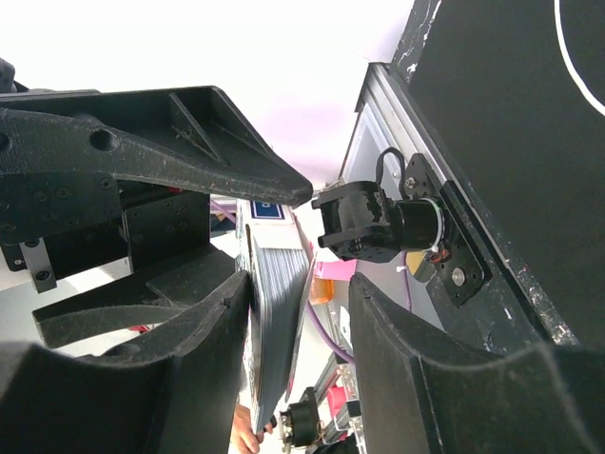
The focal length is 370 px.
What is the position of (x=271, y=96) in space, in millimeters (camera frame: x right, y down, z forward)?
(-52, -221, 633)

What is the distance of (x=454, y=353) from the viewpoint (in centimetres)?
7.0

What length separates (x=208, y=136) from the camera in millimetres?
171

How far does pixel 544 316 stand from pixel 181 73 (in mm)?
566

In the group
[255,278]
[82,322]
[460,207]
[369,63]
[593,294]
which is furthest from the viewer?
[369,63]

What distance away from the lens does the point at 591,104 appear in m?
0.269

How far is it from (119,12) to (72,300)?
470mm

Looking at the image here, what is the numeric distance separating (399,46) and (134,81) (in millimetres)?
402

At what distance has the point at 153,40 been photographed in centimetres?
53.0

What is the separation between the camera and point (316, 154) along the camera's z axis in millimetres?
756

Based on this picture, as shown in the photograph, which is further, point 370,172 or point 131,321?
point 370,172

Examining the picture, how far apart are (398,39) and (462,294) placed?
0.406 m

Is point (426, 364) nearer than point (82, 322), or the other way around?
point (426, 364)

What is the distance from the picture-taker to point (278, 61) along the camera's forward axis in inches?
23.02

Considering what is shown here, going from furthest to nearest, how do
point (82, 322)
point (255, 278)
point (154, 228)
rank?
point (154, 228) → point (82, 322) → point (255, 278)

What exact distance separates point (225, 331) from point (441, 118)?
0.425 meters

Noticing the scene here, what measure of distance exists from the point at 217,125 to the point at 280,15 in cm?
43.1

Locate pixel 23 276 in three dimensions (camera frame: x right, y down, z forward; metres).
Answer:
(-0.135, 0.024, 0.178)

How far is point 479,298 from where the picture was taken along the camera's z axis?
396 millimetres

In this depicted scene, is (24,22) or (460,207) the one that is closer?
(460,207)

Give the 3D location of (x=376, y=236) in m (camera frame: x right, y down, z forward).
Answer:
(0.077, 0.010, 0.391)

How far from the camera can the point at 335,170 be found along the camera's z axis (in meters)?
0.803

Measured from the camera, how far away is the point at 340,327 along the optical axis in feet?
2.798
